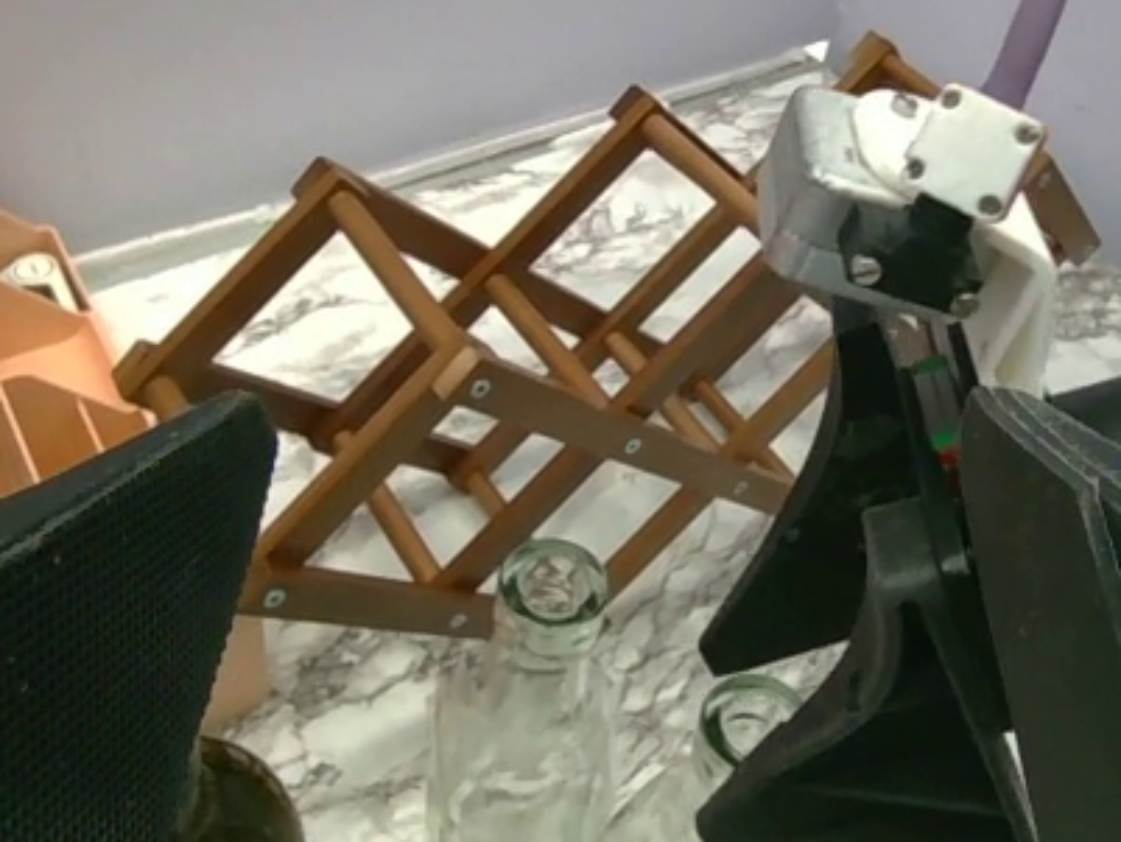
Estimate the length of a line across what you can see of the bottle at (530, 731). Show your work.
Physical size ~ 5.1 cm
Edge pixels: (434, 727), (613, 736)
Size in pixels = sqrt((613 - 434)**2 + (736 - 727)**2) = 179 px
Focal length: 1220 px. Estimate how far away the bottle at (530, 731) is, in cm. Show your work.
Depth = focal length * physical size / size in pixels = 1220 * 5.1 / 179 = 34.8 cm
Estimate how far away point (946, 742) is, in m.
0.256
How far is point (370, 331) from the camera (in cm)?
74.5
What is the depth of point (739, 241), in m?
0.878
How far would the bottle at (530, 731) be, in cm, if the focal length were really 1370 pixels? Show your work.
Depth = focal length * physical size / size in pixels = 1370 * 5.1 / 179 = 39.0 cm
